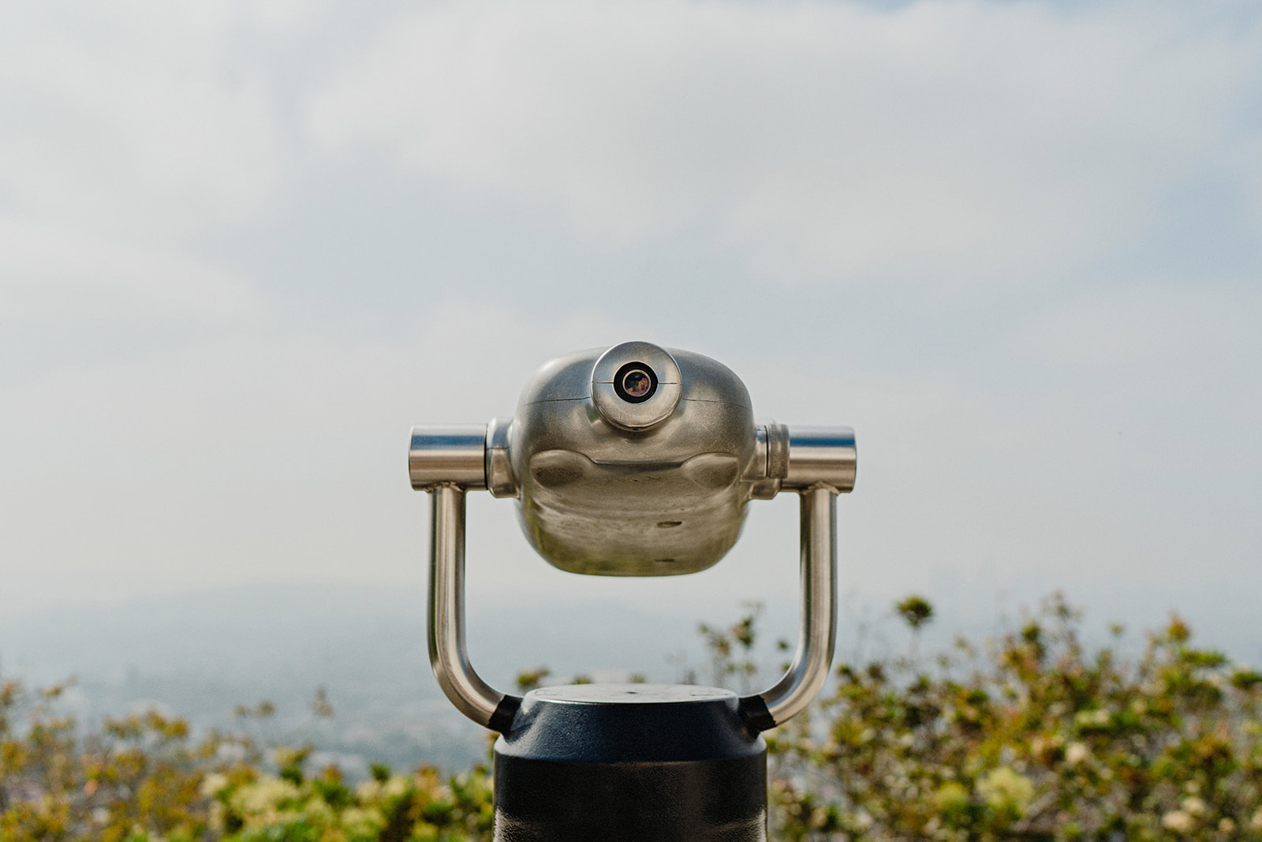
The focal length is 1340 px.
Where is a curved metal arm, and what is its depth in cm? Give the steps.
Location: (809, 616)
Edge pixels: (776, 725), (832, 488)
Size in the image = √((832 − 776)² + (725 − 488)²) = 244 px
True size ≈ 26.0 cm
Depth = focal length × true size / size in the image = 1340 × 26.0 / 244 = 142.8 cm
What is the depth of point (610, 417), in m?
1.225
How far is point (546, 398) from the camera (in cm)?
127.8
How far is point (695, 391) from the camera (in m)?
1.264
